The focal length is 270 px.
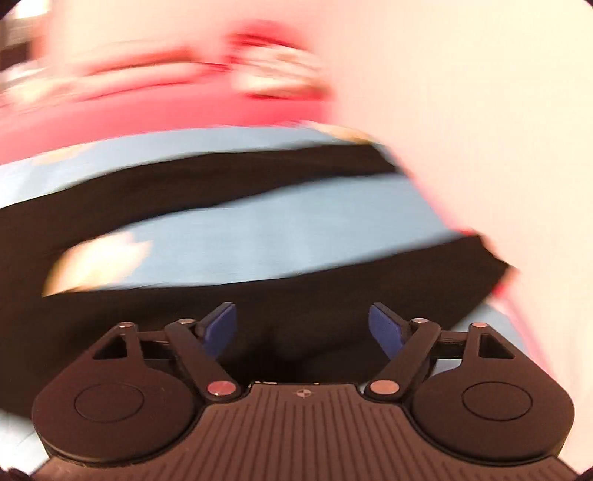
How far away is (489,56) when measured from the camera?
0.316 metres

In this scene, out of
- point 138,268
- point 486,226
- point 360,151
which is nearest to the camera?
point 138,268

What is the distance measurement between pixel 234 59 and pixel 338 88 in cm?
57.7

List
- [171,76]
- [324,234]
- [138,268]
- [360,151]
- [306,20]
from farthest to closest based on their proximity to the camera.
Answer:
[306,20] > [171,76] > [360,151] > [324,234] > [138,268]

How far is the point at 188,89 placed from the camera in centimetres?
85.9

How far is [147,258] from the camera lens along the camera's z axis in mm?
257

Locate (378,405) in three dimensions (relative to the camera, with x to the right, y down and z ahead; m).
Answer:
(0.017, 0.035, 0.051)

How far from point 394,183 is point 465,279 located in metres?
0.204

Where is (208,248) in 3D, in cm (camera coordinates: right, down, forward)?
(-9.4, 0.5, 27.8)

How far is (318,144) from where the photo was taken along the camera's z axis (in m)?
0.464

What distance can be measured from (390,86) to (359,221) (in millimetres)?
497

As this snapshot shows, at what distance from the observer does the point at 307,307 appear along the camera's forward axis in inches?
9.46

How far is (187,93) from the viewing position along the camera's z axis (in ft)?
2.737

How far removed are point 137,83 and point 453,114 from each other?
1.042 m

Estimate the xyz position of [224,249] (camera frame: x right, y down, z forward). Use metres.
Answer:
(-0.077, 0.006, 0.280)

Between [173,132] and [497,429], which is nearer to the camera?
[497,429]

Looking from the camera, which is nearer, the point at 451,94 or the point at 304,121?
the point at 451,94

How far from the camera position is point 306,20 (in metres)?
1.219

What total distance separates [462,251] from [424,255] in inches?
2.50

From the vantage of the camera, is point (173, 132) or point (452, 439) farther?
point (173, 132)

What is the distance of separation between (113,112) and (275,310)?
3.159ft

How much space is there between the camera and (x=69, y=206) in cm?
28.2

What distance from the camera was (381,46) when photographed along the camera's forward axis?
2.060 ft
